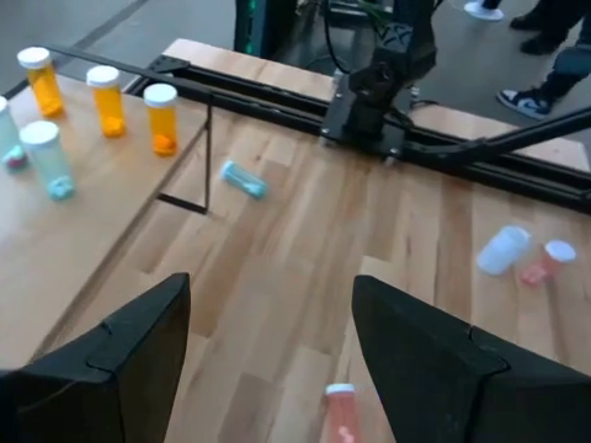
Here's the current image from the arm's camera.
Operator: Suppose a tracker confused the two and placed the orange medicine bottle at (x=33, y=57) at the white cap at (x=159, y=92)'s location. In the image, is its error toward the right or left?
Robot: right
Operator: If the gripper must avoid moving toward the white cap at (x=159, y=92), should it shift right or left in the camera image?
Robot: right
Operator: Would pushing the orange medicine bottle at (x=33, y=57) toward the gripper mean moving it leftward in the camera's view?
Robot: no
